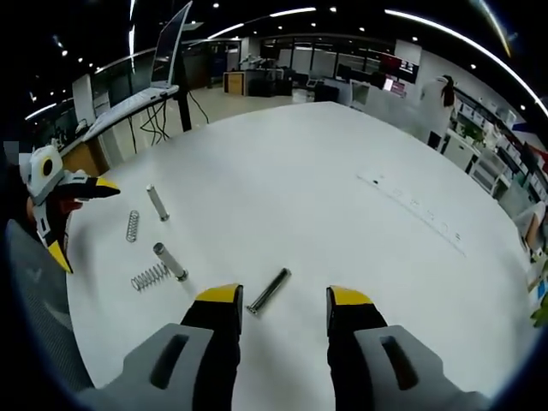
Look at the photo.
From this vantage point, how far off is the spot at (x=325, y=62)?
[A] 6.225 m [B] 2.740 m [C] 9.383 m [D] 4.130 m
[D] 4.130 m
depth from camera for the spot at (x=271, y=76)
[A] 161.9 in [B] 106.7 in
[A] 161.9 in
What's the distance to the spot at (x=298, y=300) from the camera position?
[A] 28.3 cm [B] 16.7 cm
[B] 16.7 cm
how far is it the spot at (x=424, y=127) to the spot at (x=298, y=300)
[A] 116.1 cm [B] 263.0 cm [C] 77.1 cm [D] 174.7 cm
[A] 116.1 cm
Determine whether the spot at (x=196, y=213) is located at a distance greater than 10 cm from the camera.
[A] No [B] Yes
[B] Yes
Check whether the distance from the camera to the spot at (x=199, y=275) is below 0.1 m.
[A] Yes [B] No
[B] No
